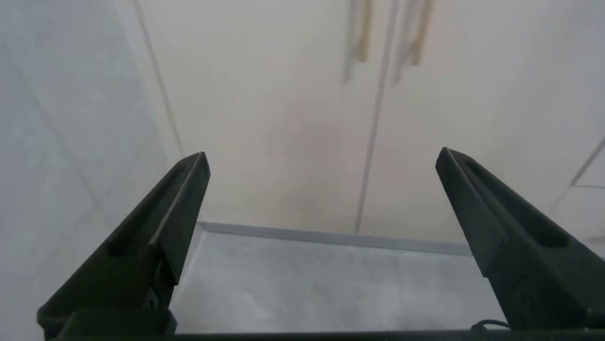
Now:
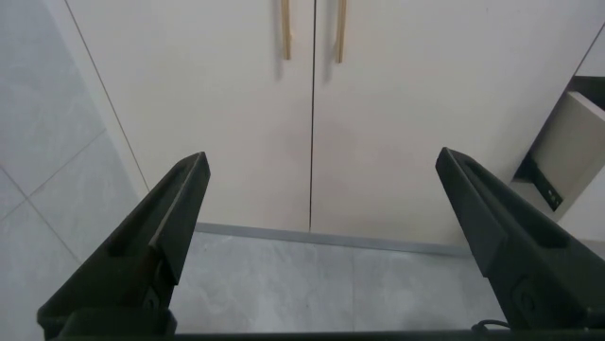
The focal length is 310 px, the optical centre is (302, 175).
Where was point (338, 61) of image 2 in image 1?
[414, 63]
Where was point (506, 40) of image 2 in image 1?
[582, 43]
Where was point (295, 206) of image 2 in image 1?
[344, 208]
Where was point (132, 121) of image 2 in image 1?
[188, 122]
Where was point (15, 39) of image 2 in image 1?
[92, 38]
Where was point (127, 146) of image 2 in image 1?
[179, 147]
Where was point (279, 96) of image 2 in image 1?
[345, 97]
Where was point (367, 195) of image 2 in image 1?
[418, 197]
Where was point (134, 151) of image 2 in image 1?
[186, 152]
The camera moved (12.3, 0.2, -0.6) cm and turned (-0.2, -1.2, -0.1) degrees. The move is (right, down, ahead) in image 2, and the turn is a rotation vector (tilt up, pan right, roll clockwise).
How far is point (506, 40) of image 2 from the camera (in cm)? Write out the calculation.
In image 1: (582, 43)
Lens distortion: small
Without the rotation = (582, 43) rotated by (0.2, 1.2, 0.1) degrees = (595, 40)
Parallax in x = 595 - 506 = 89 px
Pixels from centre = 595 - 302 = 293 px
Depth = (focal length × move right - pixels from centre × move ahead) / parallax = (310 × 12.3 - 293 × (-0.6)) / 89 = (3813 - (-175.8)) / 89 = 3988.8 / 89 = 44.8 cm
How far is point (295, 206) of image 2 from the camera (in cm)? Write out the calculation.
In image 1: (344, 208)
Lens distortion: small
Without the rotation = (344, 208) rotated by (0.2, 1.2, 0.1) degrees = (351, 207)
Parallax in x = 351 - 295 = 56 px
Pixels from centre = 351 - 302 = 49 px
Depth = (focal length × move right - pixels from centre × move ahead) / parallax = (310 × 12.3 - 49 × (-0.6)) / 56 = (3813 - (-29.4)) / 56 = 3842.4 / 56 = 68.6 cm
